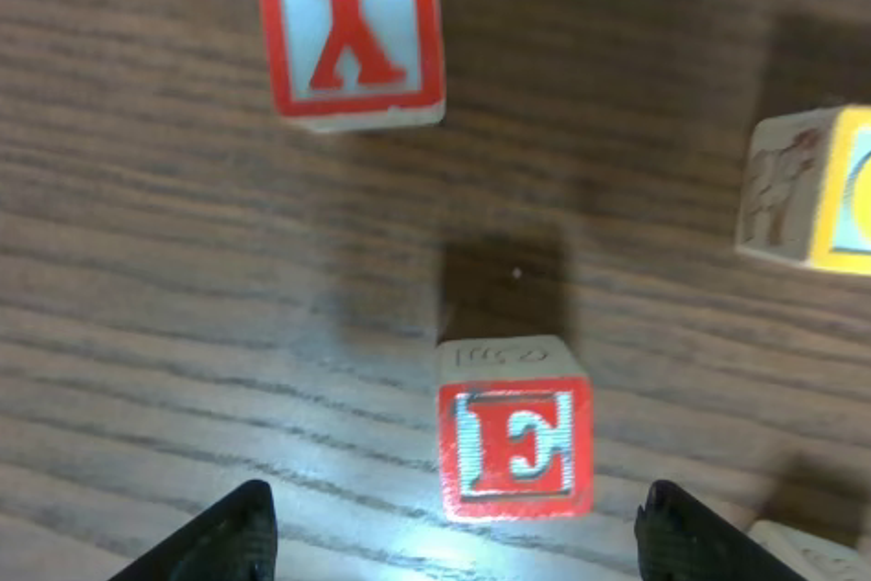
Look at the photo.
Getting the fingertips onto the yellow-faced cube near x=864, y=173 requires moving eight centimetres to the right, five centimetres up and four centimetres forward.
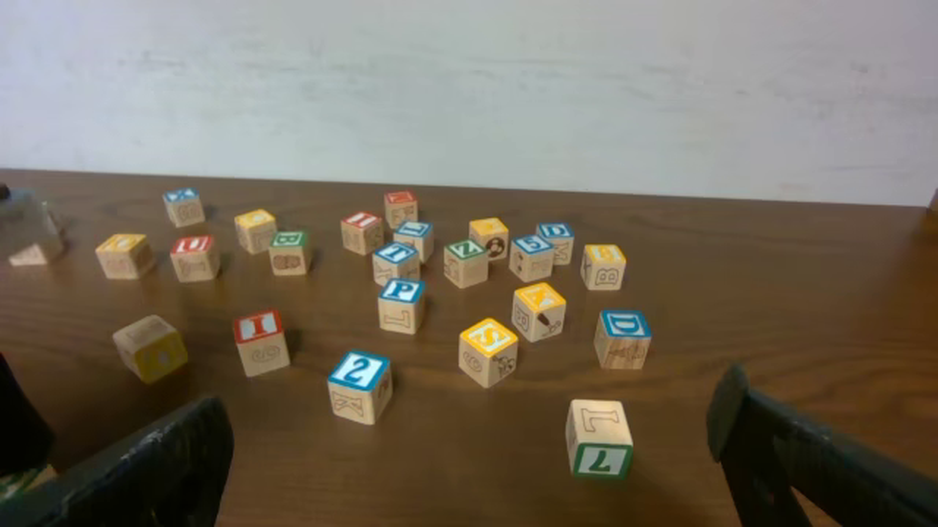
Getting the fingertips onto the green-edged block near x=604, y=460 requires moving seven centimetres to the right, thirteen centimetres down and twelve centimetres forward.
